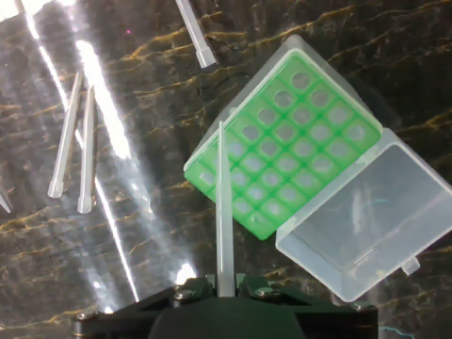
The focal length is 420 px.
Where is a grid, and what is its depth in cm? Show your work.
Location: (299, 135)
Edges: (242, 106), (321, 187)
Apparent size = sqrt((321 - 242)**2 + (187 - 106)**2) = 113 px
Physical size ~ 8.2 cm
Depth = focal length * physical size / apparent size = 420 * 8.2 / 113 = 30.5 cm
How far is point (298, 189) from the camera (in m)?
0.312
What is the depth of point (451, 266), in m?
0.471
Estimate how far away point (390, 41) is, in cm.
38.9
